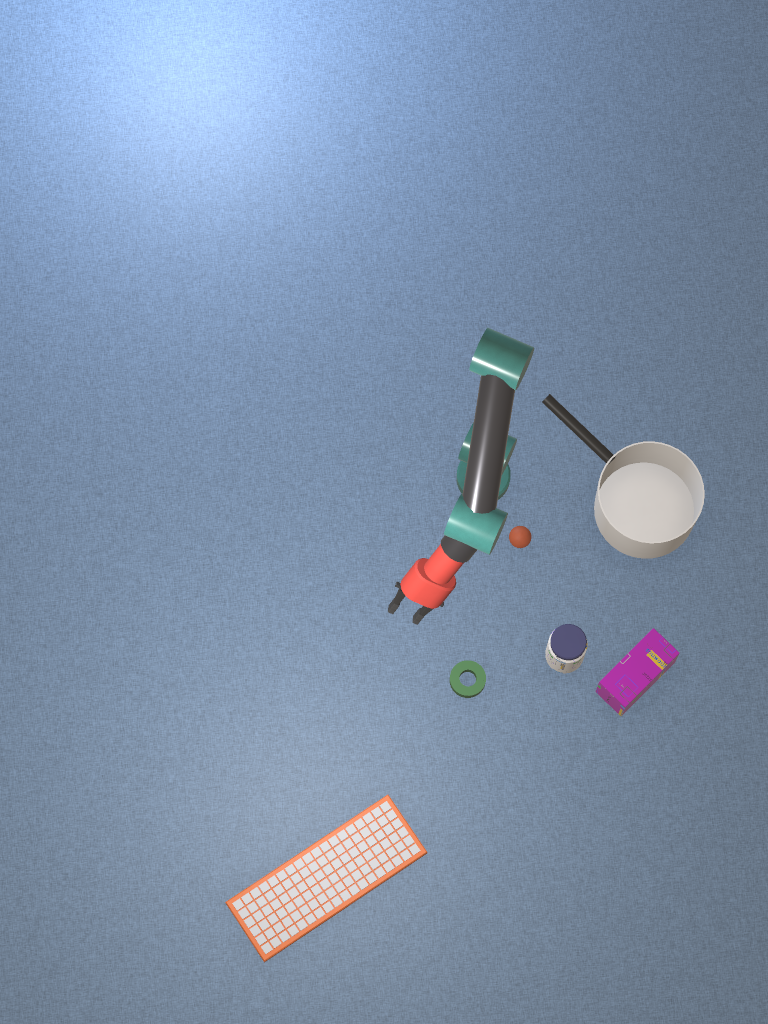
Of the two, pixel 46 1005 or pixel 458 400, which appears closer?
pixel 46 1005

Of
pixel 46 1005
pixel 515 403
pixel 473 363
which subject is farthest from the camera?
pixel 515 403

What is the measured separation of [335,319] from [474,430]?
31.12 inches

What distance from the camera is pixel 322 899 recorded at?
479.8 cm

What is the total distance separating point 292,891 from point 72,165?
151.5 centimetres

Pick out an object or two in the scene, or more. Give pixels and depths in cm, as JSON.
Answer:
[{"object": "box", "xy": [637, 672], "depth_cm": 486.0}, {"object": "pot", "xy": [642, 493], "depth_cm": 504.2}]

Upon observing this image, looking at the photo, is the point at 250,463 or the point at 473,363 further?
the point at 250,463

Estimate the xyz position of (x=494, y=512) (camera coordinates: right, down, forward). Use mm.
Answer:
(187, 1, 4452)

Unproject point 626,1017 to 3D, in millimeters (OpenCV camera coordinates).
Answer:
(438, 914, 4759)

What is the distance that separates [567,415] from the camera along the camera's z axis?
16.229ft

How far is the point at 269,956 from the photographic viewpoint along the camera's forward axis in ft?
15.650

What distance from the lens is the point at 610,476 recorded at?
5.051 meters

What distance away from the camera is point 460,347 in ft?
16.825

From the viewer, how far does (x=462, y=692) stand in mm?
4910

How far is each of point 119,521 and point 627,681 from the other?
1.011 metres

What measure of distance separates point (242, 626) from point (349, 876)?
517 millimetres

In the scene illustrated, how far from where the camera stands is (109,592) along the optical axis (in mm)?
4978

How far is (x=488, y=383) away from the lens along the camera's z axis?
440.1cm
